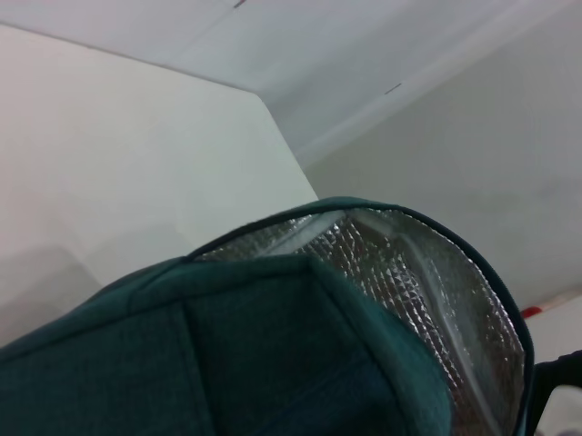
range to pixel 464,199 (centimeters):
141.1
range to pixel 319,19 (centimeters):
67.4
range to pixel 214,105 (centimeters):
66.0
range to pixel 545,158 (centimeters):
134.0
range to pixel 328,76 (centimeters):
89.9
